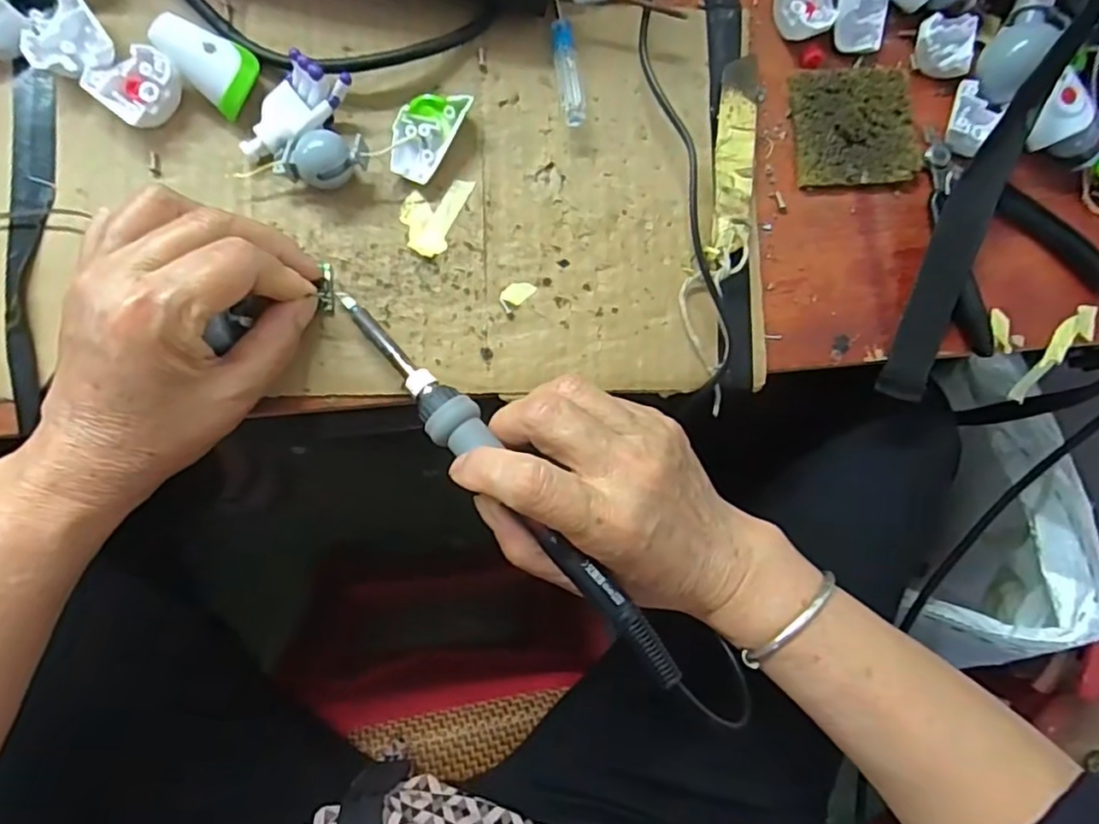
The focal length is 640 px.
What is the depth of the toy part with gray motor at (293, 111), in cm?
28.5
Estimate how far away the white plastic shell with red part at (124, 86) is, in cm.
28.1
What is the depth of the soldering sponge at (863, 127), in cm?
32.1
